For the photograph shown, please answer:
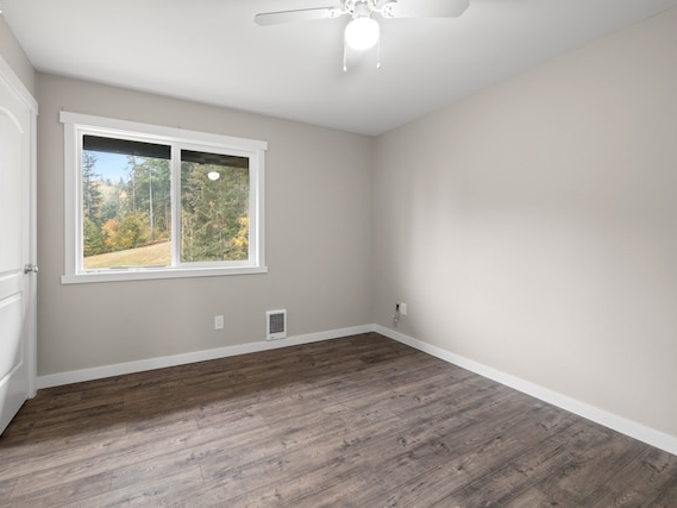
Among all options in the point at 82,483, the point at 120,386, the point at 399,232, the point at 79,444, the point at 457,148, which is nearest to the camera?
the point at 82,483

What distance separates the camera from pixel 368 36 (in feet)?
5.57

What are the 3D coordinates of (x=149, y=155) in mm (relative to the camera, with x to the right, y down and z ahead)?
(-1760, -916, 3019)

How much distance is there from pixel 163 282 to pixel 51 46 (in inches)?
74.5

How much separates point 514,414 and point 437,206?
6.37ft

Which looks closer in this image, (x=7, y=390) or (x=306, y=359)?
(x=7, y=390)

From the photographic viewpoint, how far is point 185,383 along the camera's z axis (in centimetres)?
270

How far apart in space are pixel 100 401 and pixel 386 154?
12.1 feet

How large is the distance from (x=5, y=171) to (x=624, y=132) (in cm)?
382

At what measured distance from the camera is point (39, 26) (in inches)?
78.4

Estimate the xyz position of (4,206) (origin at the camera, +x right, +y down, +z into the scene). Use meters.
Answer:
(-2.02, -0.29, 1.94)

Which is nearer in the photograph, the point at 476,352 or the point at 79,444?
the point at 79,444

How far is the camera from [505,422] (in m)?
2.23

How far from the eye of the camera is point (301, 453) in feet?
6.10

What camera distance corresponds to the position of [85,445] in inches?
74.1

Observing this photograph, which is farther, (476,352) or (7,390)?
(476,352)

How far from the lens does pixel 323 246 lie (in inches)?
154

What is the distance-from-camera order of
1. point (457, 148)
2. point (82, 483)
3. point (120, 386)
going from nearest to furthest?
1. point (82, 483)
2. point (120, 386)
3. point (457, 148)

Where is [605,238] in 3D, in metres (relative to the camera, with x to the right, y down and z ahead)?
(1.74, -0.10, 2.23)

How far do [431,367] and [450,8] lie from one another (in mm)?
2747

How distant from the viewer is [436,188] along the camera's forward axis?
3.43 metres

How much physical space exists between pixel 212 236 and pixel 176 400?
157 centimetres

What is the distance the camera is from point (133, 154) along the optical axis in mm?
2951
